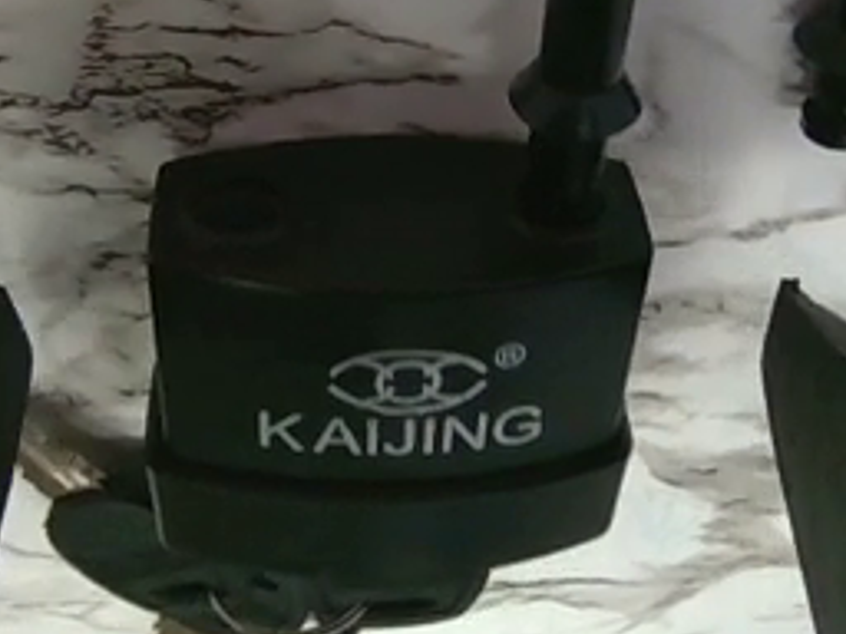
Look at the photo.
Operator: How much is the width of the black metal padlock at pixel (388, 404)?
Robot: 5.1 cm
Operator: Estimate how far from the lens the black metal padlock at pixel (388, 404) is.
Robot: 13.9 cm
